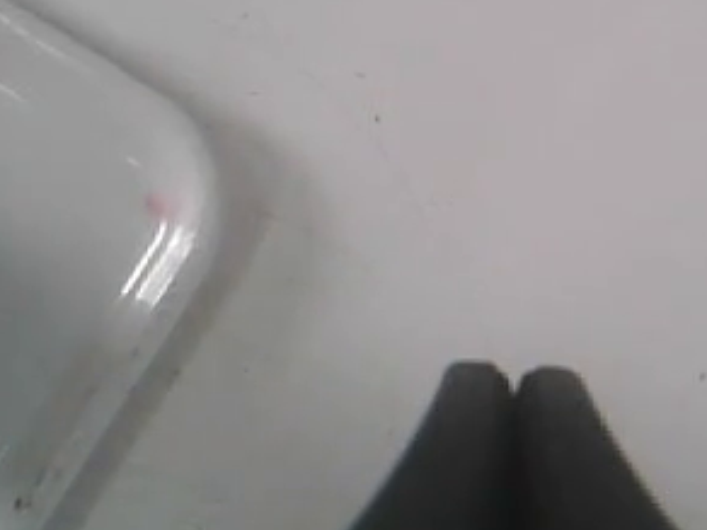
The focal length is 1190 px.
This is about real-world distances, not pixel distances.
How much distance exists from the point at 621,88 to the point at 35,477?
0.548 ft

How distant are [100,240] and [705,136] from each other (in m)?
0.150

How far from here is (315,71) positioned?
299 millimetres

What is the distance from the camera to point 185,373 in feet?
0.984

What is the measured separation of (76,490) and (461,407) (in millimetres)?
212

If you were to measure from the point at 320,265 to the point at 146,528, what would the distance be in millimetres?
73

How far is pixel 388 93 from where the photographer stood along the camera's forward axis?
0.969 feet

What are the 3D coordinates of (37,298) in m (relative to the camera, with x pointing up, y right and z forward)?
(-0.007, -0.075, 0.305)

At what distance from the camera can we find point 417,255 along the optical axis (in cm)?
29.2

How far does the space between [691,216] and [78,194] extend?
15.0cm

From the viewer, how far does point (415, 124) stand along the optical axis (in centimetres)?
29.4

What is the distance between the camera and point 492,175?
290mm

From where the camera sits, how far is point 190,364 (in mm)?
300

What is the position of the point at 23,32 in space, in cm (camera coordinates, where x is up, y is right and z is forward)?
(5.8, -8.1, 30.4)

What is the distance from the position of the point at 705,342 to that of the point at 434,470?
0.199 m

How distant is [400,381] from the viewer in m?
0.291

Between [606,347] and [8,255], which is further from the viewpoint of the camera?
[8,255]

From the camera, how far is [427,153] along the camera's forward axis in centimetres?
29.3

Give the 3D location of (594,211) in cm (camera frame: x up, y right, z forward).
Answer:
(1.3, 5.8, 28.5)
